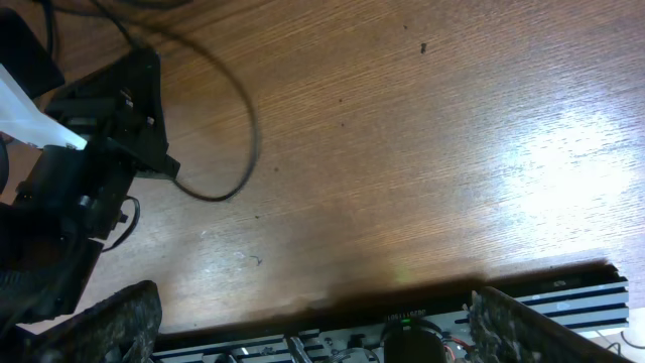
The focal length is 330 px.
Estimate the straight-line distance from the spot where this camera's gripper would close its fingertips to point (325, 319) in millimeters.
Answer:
314

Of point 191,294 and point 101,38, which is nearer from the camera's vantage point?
point 101,38

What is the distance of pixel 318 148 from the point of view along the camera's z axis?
11.68 inches

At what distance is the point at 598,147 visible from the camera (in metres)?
0.260

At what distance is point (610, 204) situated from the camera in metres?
0.279

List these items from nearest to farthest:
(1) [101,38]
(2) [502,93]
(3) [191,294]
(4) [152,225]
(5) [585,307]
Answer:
(2) [502,93] → (1) [101,38] → (5) [585,307] → (4) [152,225] → (3) [191,294]

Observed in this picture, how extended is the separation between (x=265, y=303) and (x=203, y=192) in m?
0.158

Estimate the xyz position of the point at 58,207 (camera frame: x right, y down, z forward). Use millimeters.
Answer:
(-156, 16, 194)

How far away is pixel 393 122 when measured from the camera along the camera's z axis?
276mm

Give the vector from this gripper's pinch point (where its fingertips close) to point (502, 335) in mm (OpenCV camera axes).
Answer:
(45, 3, -15)

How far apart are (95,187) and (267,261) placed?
0.651ft

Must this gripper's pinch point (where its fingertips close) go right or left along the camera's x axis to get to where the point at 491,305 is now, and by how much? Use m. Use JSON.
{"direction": "right", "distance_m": 0.045}

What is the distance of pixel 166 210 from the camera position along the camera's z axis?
1.166 ft

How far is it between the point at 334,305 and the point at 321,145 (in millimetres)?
195

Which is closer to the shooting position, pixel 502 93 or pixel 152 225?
pixel 502 93

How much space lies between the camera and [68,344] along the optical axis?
0.061m

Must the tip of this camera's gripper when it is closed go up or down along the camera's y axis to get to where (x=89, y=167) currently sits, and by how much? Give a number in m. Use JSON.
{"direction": "up", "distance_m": 0.043}

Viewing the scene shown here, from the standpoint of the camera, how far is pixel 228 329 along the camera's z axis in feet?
1.401

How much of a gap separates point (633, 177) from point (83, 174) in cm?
41.2

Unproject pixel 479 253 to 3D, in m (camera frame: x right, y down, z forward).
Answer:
(0.157, 0.072, 0.320)

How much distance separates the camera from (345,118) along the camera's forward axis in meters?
0.281

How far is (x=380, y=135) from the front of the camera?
0.283m

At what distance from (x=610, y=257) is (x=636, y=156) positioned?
101 mm

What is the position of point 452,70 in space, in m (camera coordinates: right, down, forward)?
(0.102, -0.085, 0.251)

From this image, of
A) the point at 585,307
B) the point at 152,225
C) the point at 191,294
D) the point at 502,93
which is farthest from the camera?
the point at 191,294

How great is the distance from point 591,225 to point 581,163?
0.064m

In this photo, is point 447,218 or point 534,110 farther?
point 447,218
